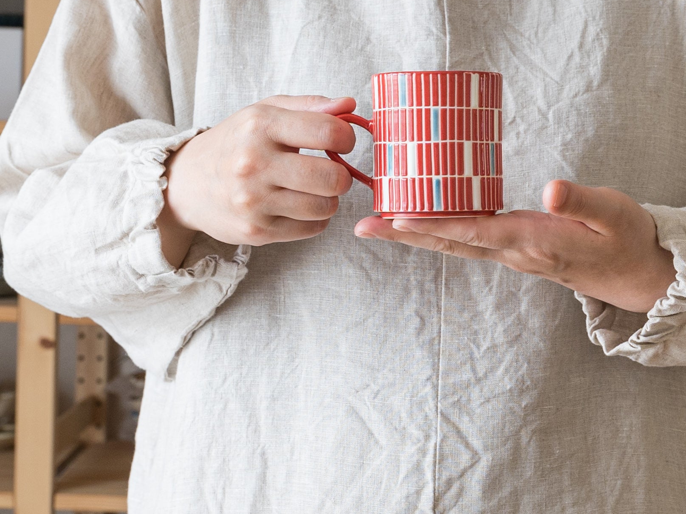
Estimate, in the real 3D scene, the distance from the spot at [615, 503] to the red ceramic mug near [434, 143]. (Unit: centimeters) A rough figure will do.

Around 28 cm, point to point.

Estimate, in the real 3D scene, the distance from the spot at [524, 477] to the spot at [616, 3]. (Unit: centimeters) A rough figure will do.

Around 33 cm, point to point.

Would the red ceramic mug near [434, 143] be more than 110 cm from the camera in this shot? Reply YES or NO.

NO

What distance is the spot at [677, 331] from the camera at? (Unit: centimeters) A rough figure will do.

Roughly 94 cm from the viewpoint.

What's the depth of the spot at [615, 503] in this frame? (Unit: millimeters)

Maybe 964 mm.

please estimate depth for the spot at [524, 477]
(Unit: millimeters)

The camera is 950 mm from the spot at [524, 477].

